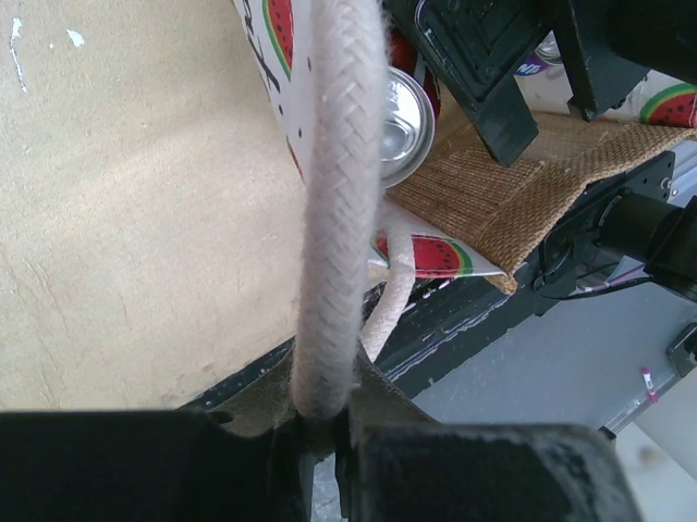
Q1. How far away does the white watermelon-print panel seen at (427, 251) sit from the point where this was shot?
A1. 184 mm.

